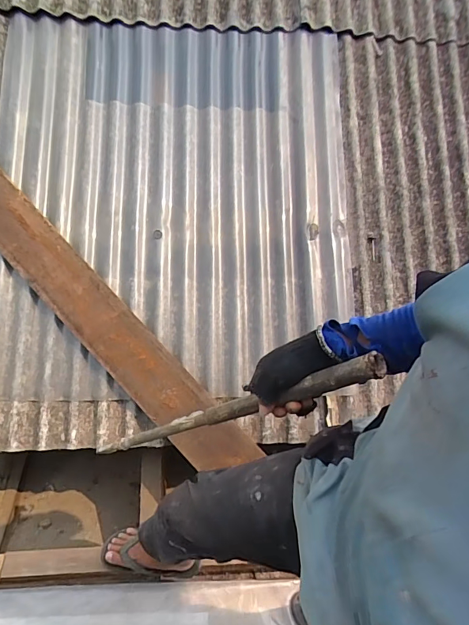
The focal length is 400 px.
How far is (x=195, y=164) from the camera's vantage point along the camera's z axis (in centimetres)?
124.5

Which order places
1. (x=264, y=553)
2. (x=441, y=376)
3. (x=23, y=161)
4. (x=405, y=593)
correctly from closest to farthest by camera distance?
(x=441, y=376)
(x=405, y=593)
(x=264, y=553)
(x=23, y=161)

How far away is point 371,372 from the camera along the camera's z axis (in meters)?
0.43

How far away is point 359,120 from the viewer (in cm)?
133.2

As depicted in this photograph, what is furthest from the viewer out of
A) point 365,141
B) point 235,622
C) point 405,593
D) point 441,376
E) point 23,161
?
point 365,141

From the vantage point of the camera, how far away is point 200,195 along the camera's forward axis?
122.2 centimetres

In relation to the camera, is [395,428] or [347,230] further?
[347,230]

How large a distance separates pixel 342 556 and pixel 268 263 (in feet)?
2.98

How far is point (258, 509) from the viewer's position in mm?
567

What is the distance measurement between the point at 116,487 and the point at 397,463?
1400 mm

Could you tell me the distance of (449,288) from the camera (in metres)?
0.26

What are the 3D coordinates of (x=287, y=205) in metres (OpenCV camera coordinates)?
(0.166, -0.334, 1.245)

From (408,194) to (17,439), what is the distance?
4.501 feet

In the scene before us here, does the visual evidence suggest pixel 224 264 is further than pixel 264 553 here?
Yes

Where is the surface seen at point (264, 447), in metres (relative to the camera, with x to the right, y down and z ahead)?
(0.081, 0.371, 1.084)

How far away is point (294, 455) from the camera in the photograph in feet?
1.93

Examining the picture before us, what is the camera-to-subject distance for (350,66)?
136.5cm

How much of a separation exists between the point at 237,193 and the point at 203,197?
11.3 centimetres

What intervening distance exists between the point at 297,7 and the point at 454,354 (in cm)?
159.6

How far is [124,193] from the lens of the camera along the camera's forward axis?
3.991 ft

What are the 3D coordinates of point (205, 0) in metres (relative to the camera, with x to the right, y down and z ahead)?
(-0.098, -1.068, 1.359)

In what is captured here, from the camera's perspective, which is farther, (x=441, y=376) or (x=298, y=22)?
(x=298, y=22)

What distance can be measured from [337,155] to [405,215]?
0.967 ft
